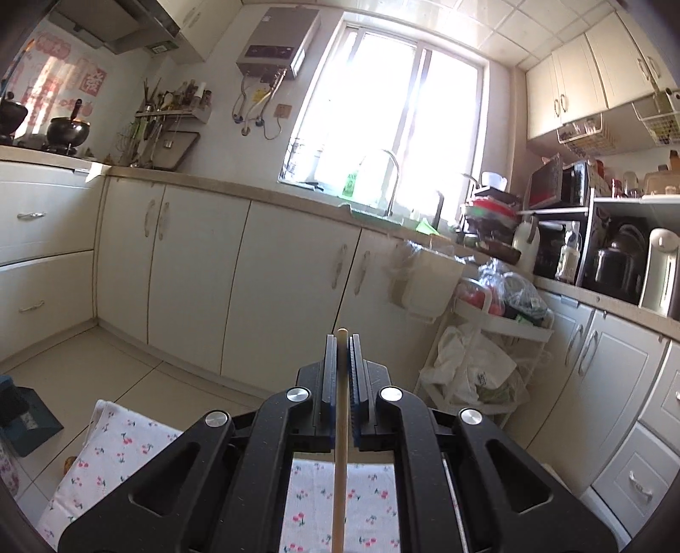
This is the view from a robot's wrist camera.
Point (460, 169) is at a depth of 141 cm.
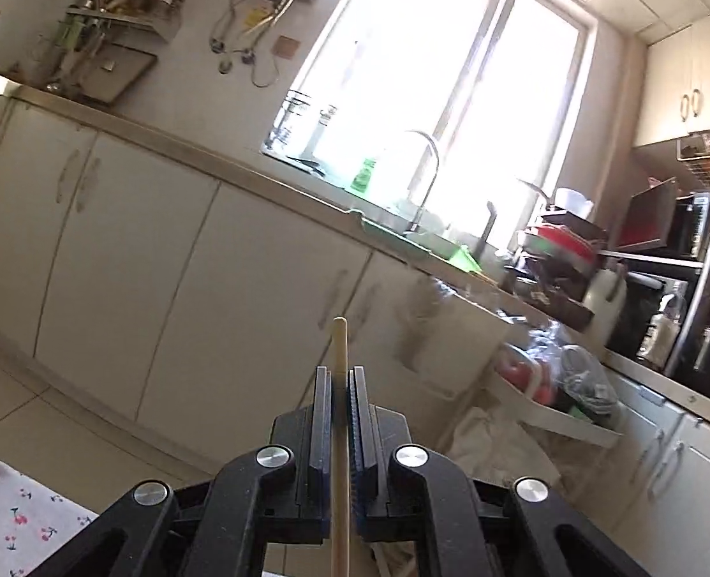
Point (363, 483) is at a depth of 7 cm.
